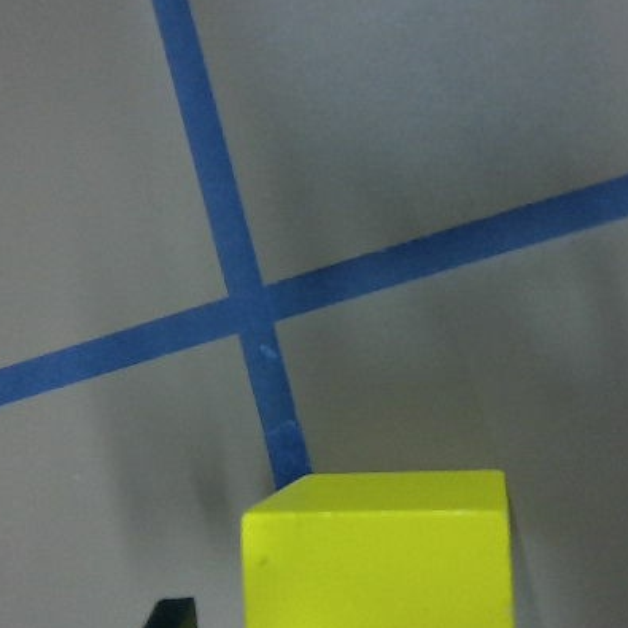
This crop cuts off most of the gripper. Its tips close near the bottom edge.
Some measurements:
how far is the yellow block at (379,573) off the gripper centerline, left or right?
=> left: 0.9 cm
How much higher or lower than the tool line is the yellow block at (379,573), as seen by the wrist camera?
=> up: 1.9 cm
